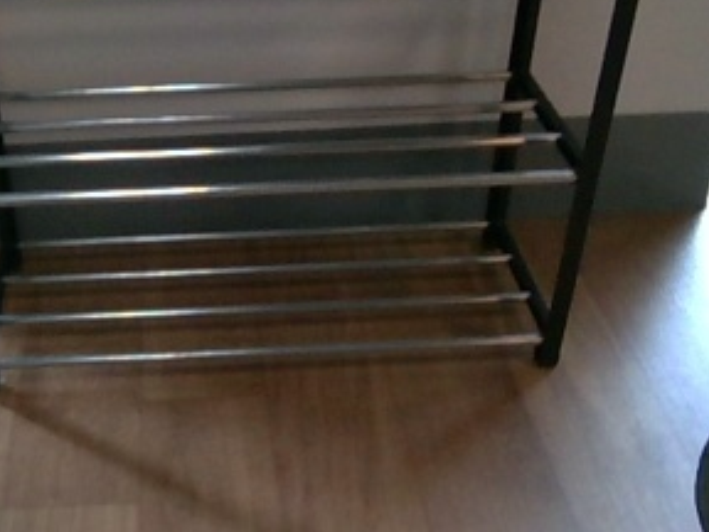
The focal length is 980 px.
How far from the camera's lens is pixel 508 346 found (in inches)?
35.41

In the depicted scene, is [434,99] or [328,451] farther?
[434,99]

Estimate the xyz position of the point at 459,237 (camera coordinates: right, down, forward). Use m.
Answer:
(0.106, -0.030, 1.049)

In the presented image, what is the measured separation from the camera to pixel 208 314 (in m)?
0.896

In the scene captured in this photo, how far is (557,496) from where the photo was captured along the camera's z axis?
766 mm

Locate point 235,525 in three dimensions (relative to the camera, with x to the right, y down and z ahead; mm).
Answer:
(-88, 189, 717)

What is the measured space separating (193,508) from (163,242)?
0.352m

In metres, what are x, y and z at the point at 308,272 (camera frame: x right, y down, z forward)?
(-0.047, 0.006, 0.978)

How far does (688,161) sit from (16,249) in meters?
0.715

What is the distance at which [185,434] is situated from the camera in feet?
2.578

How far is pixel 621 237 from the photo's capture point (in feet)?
3.507

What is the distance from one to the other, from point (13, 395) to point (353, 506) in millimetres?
300

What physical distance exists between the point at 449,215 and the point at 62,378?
1.493 feet

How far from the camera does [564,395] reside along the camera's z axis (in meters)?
0.858

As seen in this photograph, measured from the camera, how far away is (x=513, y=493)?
765 millimetres

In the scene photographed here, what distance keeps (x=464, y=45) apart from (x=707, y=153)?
31.1 cm

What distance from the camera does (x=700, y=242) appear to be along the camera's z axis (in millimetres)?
1068

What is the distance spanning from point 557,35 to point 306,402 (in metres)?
0.439

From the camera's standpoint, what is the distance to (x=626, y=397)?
0.861 m
